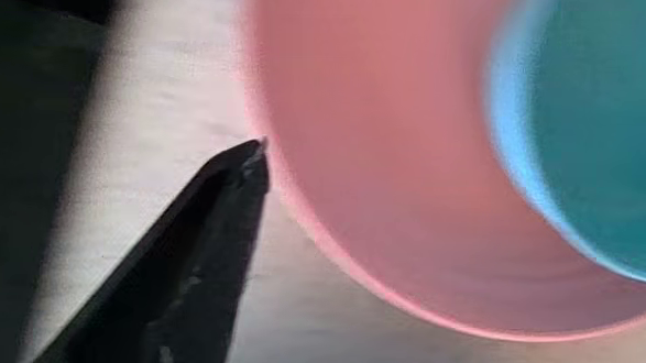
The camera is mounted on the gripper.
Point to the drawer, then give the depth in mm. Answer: not in the image
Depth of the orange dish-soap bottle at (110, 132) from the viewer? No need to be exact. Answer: not visible
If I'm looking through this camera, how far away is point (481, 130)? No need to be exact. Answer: about 240 millimeters
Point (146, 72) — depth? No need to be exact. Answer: about 229 millimeters
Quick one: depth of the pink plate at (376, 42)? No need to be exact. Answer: about 227 millimeters
